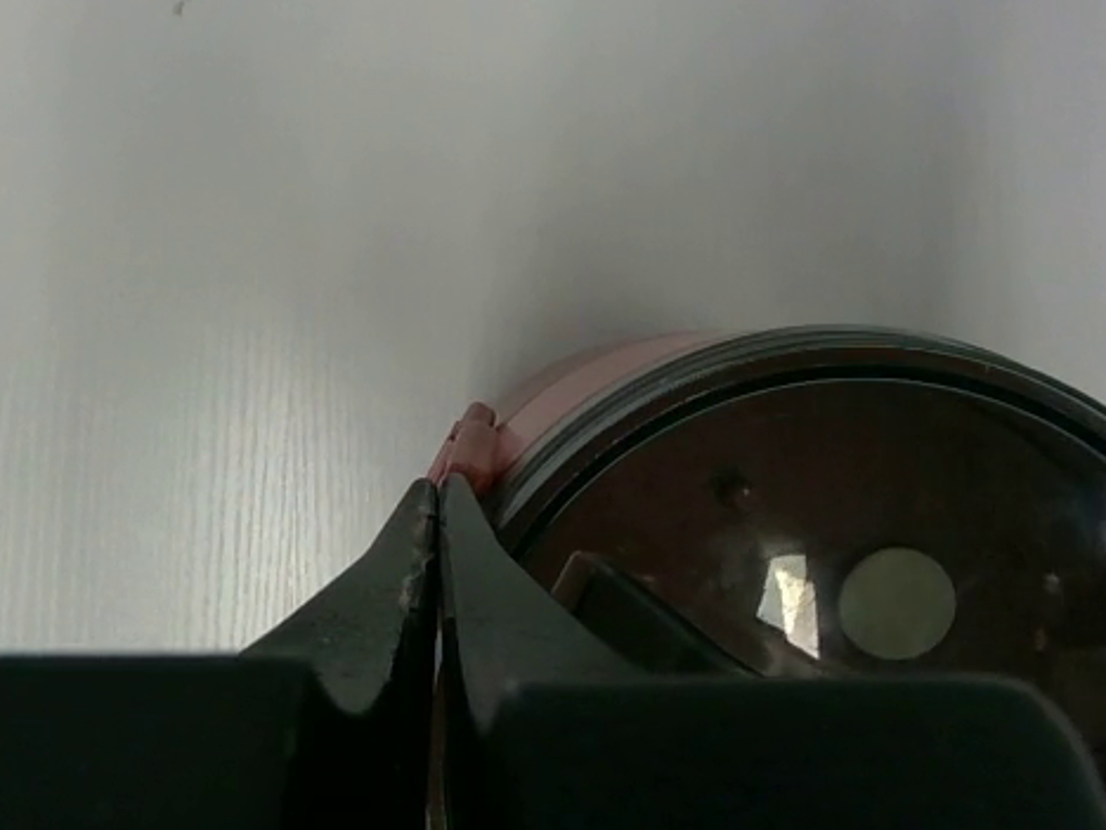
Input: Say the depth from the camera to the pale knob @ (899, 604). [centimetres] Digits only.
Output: 17.0
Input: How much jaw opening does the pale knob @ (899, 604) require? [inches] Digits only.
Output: 0.8
